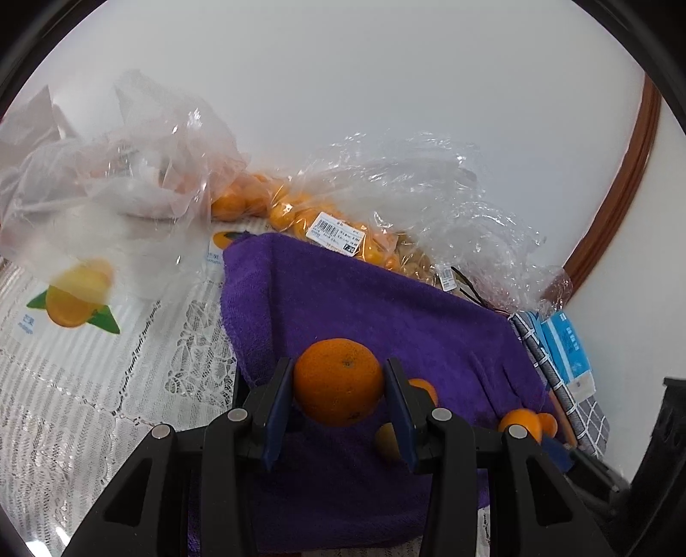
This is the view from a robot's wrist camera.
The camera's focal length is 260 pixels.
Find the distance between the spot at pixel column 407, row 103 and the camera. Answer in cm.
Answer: 28.0 centimeters from the camera.
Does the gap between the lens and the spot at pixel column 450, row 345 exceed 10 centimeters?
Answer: Yes.
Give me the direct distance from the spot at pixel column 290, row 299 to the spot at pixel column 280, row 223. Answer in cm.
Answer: Roughly 11.8 centimeters in a straight line.
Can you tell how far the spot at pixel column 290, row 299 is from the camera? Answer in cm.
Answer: Roughly 19.9 centimeters from the viewpoint.
